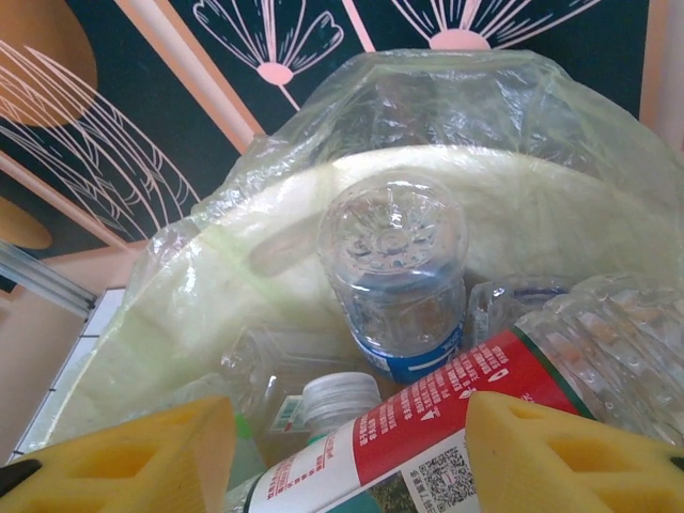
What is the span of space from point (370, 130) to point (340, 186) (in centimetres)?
3.4

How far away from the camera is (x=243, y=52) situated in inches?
13.50

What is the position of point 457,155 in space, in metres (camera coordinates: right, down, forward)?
(0.049, -0.044, 0.177)

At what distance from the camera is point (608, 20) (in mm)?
273

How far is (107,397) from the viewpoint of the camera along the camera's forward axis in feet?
0.68

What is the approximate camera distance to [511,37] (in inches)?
11.55

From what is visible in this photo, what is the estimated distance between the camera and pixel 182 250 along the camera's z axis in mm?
224

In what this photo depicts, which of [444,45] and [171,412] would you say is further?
[444,45]

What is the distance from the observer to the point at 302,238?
0.25 m

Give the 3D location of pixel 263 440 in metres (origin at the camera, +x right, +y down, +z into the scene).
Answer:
(-0.039, 0.089, 0.207)

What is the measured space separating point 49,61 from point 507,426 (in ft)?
1.58

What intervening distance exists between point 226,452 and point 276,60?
1.076 feet

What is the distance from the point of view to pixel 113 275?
763 mm

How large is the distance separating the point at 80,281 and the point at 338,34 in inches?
29.32

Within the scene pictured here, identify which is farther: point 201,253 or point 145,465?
point 201,253

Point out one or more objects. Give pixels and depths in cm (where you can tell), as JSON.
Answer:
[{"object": "bag-lined bin", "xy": [556, 219], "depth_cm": 16.3}, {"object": "clear blue-labelled bottle", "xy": [398, 280]}, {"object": "red-labelled bottle", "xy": [454, 412], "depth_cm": 12.1}]

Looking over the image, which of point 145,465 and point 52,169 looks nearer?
point 145,465

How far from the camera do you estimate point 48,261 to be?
2.521 feet
